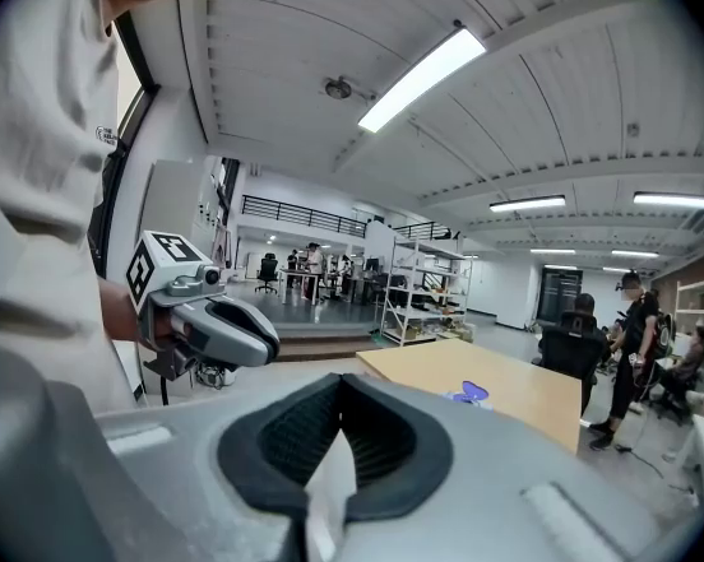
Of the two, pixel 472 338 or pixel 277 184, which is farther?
pixel 277 184

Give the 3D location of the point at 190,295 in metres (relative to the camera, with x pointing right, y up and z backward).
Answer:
(-0.176, -0.016, -0.171)

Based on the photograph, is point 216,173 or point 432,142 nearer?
point 432,142

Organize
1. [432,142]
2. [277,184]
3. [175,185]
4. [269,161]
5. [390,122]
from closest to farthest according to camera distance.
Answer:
[175,185]
[390,122]
[432,142]
[269,161]
[277,184]

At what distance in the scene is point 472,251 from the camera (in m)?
6.244

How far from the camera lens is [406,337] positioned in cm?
348.5

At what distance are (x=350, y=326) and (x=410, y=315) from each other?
1088 mm

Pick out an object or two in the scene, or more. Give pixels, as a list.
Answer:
- white wipe (328, 496)

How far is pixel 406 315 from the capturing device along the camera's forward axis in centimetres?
324.8

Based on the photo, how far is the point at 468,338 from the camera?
12.340ft

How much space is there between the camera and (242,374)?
179.5 cm

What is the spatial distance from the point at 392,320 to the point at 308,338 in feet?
6.381

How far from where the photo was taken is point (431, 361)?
40.96 inches

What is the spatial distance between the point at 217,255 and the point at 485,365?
11.590 ft

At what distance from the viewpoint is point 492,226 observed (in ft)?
13.870

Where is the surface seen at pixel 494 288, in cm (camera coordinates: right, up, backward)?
(490.8, -26.8, -584.8)

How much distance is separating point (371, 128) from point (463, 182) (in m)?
2.173

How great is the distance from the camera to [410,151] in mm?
2318
